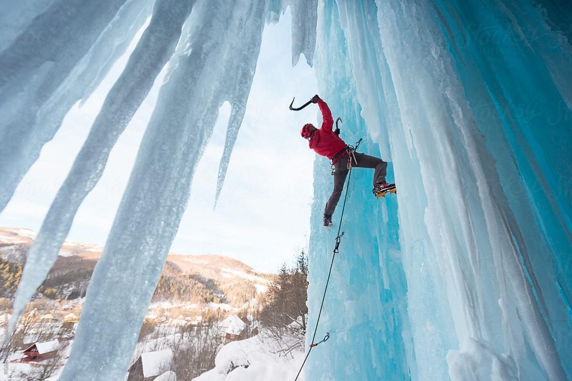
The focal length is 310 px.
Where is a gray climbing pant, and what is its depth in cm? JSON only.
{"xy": [344, 173], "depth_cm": 458.2}
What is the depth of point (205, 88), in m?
2.802
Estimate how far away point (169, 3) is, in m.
2.617
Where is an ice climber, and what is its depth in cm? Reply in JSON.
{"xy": [341, 157], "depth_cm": 457.4}
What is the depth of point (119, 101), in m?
2.317
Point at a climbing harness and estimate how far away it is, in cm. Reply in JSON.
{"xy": [350, 156], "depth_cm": 446.2}
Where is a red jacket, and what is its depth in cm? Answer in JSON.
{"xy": [326, 135], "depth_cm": 459.6}
